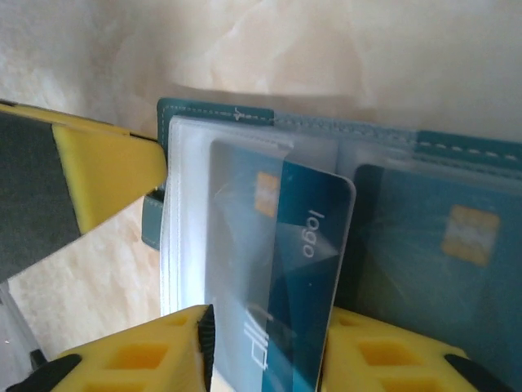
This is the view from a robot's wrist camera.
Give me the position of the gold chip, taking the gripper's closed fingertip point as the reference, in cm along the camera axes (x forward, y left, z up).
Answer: [-2.3, -4.0, 2.5]
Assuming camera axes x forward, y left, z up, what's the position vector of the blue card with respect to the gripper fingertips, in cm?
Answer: [-1.4, -1.0, 2.0]
